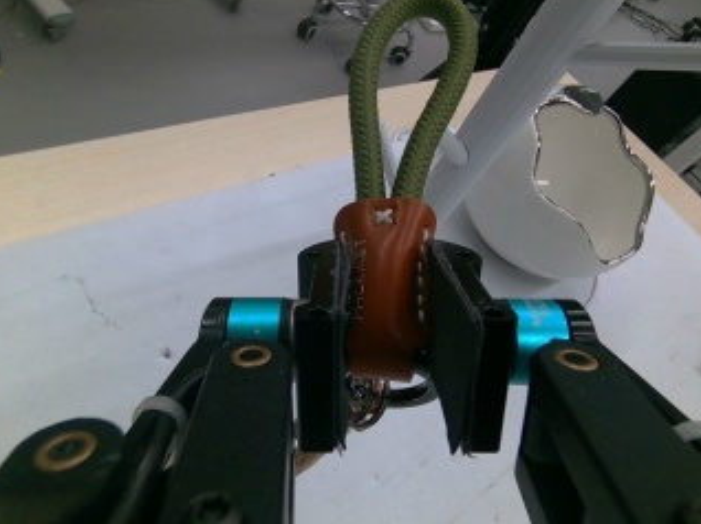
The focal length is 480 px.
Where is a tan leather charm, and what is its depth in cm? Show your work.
Position in the image: (386, 227)
Opposite edges: (385, 199), (385, 377)
Apparent size = 377 - 199 = 178 px
Real size ~ 4.0 cm
Depth = focal length * real size / apparent size = 480 * 4.0 / 178 = 10.8 cm
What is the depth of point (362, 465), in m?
0.250
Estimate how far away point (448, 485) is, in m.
0.259
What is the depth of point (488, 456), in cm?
27.6
